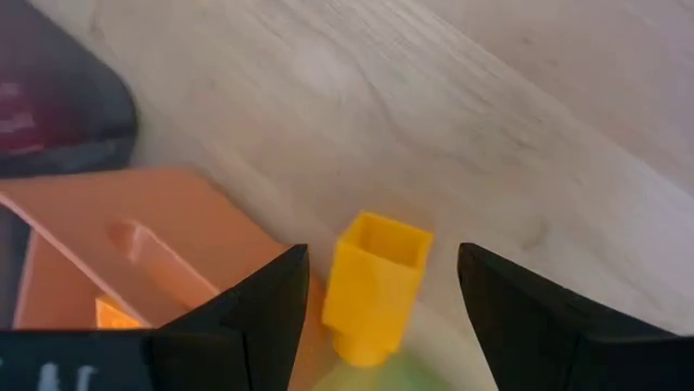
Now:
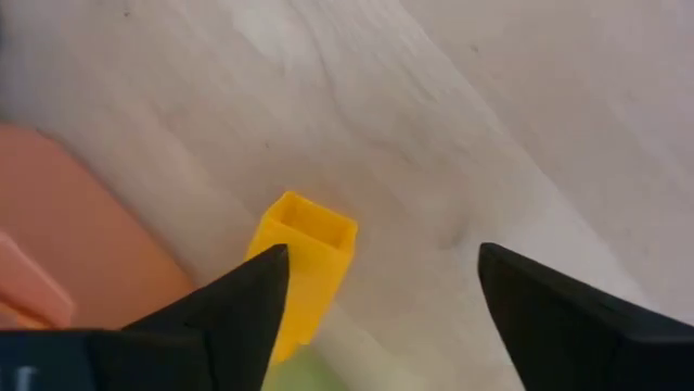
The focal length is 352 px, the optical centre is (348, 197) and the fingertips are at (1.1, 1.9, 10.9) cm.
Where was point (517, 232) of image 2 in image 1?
[607, 228]
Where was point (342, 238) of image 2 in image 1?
[416, 251]
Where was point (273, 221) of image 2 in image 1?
[348, 245]
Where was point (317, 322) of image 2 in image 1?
[400, 330]
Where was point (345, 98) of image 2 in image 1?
[401, 118]
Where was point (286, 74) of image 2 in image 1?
[343, 106]
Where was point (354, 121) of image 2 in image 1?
[413, 138]
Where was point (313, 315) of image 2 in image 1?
[396, 324]
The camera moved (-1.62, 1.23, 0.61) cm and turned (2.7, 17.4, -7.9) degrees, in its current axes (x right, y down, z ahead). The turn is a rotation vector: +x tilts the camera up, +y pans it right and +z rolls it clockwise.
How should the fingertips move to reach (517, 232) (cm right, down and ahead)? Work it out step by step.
Same point in image 1: (607, 228)
Lens distortion: small
Corrected for the turn = (607, 228) rotated by (-2.7, -17.4, 7.9) degrees = (464, 263)
Disparity in x = 464 - 517 = -53 px
Pixels from centre = 464 - 348 = 116 px
Depth = (focal length * move right - pixels from centre * move ahead) / disparity = (352 * (-1.62) - 116 * 0.61) / (-53) = (-570.24 - 70.76) / (-53) = -641 / (-53) = 12.1 cm
Right of the camera = (x - centre x) * depth / focal length = (517 - 348) * 12.1 / 352 = 5.8 cm
Down from the camera = (y - centre y) * depth / focal length = (232 - 197) * 12.1 / 352 = 1.2 cm
Offset = (right, down, depth) - fingertips = (5.8, 1.2, 12.1) - (1.1, 1.9, 10.9) = (4.7, -0.7, 1.2) cm
Would closing now pinch that exact spot? maybe
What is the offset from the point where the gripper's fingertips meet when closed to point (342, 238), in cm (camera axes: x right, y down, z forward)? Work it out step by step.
Same point in image 1: (416, 251)
Lens distortion: small
Corrected for the turn = (416, 251) rotated by (-2.7, -17.4, 7.9) degrees = (299, 269)
Disparity in x = 299 - 342 = -43 px
Pixels from centre = 299 - 348 = -49 px
Depth = (focal length * move right - pixels from centre * move ahead) / disparity = (352 * (-1.62) - (-49) * 0.61) / (-43) = (-570.24 - (-29.89)) / (-43) = -540.35 / (-43) = 12.6 cm
Right of the camera = (x - centre x) * depth / focal length = (342 - 348) * 12.6 / 352 = -0.2 cm
Down from the camera = (y - centre y) * depth / focal length = (238 - 197) * 12.6 / 352 = 1.5 cm
Offset = (right, down, depth) - fingertips = (-0.2, 1.5, 12.6) - (1.1, 1.9, 10.9) = (-1.3, -0.4, 1.7) cm
Would closing now pinch that exact spot? no
